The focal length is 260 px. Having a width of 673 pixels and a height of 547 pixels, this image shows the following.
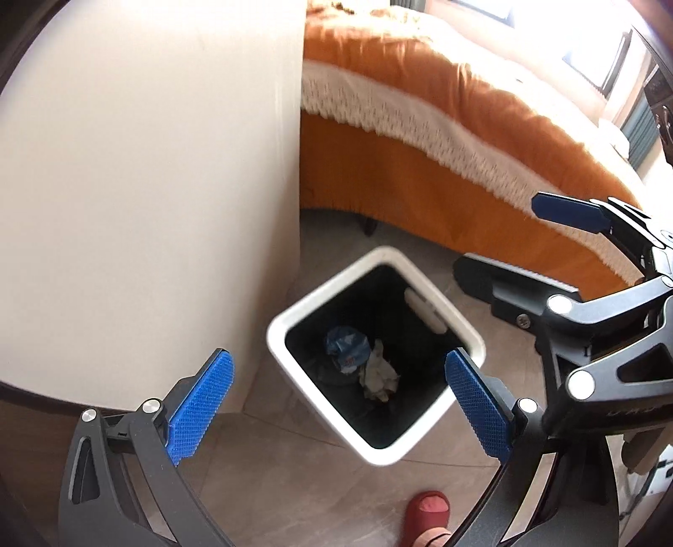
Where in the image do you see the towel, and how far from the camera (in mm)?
(381, 377), 466 mm

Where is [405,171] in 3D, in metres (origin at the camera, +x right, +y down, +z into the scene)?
(0.128, -0.203, 0.437)

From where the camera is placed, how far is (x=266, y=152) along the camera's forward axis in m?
0.22

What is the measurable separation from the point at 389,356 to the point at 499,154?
42.6 cm

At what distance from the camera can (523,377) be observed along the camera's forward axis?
566 millimetres

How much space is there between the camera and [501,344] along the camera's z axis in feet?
1.99

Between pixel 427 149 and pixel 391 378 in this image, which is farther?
pixel 391 378

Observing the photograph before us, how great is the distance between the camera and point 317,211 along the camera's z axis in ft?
2.44

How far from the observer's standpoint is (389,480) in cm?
43.6

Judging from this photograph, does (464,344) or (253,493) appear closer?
(464,344)

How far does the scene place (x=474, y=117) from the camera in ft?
1.00

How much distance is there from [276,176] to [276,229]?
3.27 inches

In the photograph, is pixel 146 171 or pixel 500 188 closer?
pixel 146 171

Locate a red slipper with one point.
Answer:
[427, 511]

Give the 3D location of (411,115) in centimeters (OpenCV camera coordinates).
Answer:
(11.8, -26.0, 33.5)

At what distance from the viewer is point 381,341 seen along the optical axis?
487mm

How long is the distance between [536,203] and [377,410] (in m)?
0.45

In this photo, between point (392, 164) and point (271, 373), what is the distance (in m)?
0.48

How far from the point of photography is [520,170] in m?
0.34

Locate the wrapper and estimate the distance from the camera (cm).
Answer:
(347, 343), 45.8 cm

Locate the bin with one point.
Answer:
(290,362)
